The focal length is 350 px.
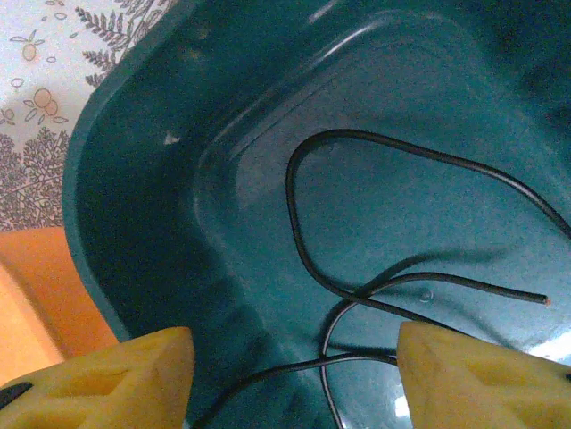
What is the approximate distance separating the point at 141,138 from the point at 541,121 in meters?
0.142

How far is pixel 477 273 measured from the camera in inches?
5.40

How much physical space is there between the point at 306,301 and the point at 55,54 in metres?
0.178

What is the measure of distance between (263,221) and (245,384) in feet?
0.224

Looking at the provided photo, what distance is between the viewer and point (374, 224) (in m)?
0.145

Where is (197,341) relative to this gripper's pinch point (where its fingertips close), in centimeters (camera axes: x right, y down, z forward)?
(-3.7, 1.5, 4.0)

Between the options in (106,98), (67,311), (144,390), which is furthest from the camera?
(67,311)

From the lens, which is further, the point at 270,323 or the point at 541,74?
the point at 270,323

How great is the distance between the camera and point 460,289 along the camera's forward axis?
0.141 meters

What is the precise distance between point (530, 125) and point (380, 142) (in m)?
0.053

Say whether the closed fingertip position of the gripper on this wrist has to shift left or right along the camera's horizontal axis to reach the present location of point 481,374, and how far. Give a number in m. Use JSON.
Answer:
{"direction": "right", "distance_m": 0.039}

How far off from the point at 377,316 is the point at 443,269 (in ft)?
0.112

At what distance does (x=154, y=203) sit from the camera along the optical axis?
145 millimetres

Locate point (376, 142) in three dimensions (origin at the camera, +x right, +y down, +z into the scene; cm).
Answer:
(3.5, -2.9, 14.0)

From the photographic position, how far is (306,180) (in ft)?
0.489

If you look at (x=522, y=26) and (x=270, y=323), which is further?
(x=270, y=323)

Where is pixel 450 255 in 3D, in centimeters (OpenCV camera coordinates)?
(6.5, 1.6, 13.9)

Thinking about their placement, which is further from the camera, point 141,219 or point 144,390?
point 141,219

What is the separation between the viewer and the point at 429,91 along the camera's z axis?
13.2 cm

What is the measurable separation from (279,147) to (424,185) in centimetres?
6.1

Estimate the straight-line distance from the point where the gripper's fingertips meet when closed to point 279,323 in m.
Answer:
0.069

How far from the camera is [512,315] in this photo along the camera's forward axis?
137mm

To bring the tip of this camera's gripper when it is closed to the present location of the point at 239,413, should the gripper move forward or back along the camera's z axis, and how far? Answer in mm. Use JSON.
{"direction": "forward", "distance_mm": 40}

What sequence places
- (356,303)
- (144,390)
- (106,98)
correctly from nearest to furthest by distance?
(144,390)
(106,98)
(356,303)

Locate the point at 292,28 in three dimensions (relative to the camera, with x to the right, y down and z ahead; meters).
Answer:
(0.001, -0.066, 0.122)

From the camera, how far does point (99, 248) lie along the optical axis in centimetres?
11.4

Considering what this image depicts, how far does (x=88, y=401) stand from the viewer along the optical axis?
0.196 ft
